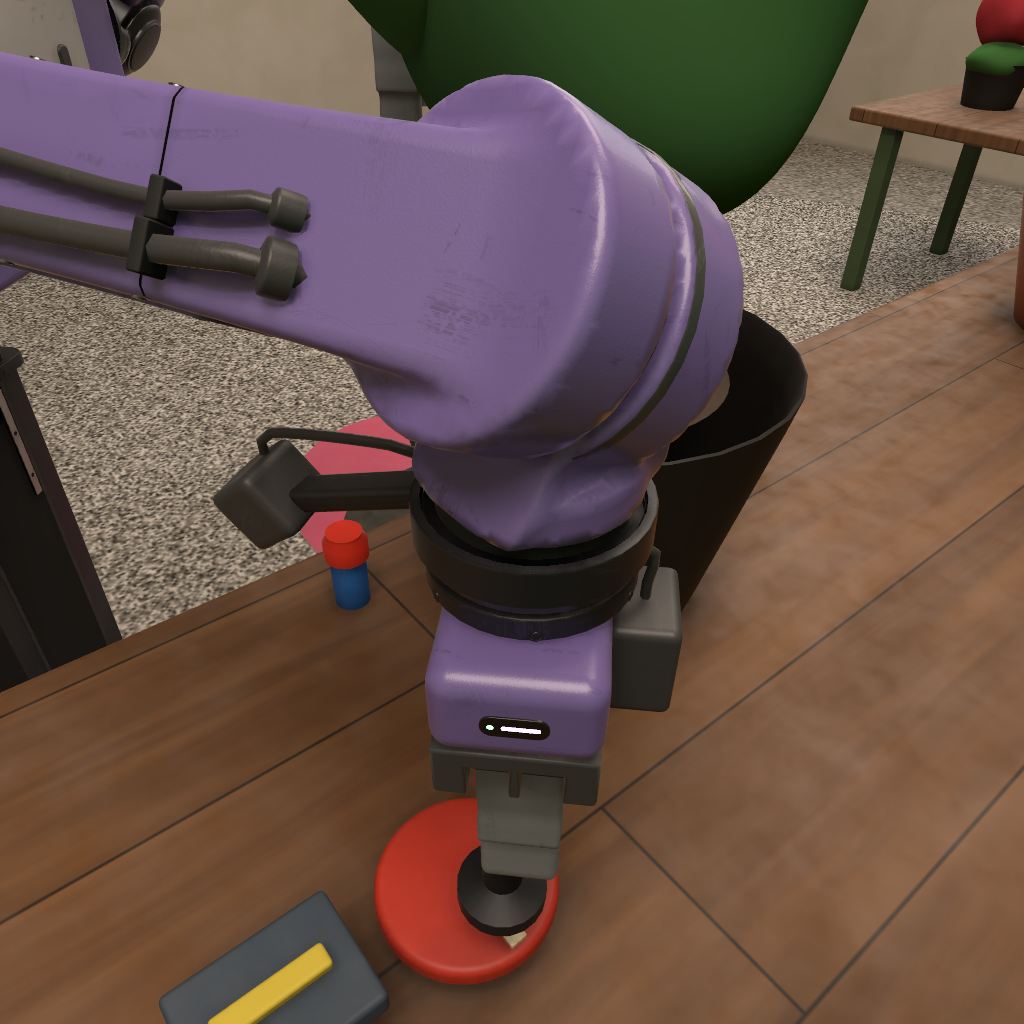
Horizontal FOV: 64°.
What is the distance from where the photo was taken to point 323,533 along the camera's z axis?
2035 mm

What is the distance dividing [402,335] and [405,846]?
324mm

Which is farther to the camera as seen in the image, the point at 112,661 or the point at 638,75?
the point at 112,661

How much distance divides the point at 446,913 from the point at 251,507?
244mm

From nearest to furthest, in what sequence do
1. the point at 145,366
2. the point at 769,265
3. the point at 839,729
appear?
the point at 839,729
the point at 145,366
the point at 769,265

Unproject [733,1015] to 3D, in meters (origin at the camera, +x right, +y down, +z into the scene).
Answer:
(0.104, 0.236, 0.382)

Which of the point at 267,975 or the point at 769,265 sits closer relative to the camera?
the point at 267,975

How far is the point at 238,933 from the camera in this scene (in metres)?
0.410

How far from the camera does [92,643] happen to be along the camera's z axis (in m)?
1.172

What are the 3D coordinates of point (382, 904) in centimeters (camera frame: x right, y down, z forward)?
(-6.2, 18.9, 39.2)

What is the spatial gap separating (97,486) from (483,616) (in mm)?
2255

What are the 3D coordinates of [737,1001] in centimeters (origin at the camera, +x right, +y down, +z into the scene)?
(10.7, 23.3, 38.7)

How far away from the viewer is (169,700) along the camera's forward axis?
0.527 meters

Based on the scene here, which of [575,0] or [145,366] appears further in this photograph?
[145,366]

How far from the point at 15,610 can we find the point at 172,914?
0.738m

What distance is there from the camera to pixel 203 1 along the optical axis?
4071 millimetres

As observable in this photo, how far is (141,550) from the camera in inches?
77.72

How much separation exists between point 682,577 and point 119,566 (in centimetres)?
174.0

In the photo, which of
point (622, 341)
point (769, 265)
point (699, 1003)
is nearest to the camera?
point (622, 341)

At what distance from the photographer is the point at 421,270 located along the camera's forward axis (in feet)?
0.548

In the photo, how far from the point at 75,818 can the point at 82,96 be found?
411 mm

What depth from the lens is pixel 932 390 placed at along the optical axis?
87.2 cm

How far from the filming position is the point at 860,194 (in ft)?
14.531
